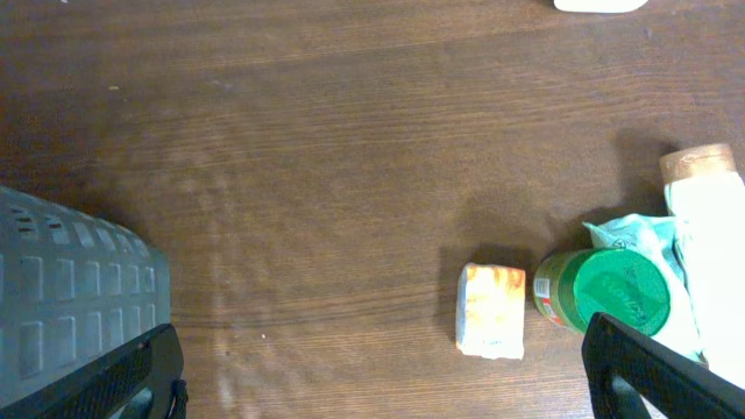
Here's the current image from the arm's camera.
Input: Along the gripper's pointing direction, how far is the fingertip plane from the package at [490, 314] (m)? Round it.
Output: 0.18 meters along the approach axis.
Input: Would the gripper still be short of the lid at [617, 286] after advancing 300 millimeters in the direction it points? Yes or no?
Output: No.
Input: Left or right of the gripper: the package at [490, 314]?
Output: For the package at [490, 314], it's right.
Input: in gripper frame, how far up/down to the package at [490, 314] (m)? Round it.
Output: It's 0.15 meters down.
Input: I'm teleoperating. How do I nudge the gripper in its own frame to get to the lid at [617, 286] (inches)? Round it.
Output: It's 7 inches right, 4 inches down and 6 inches forward in the gripper's frame.
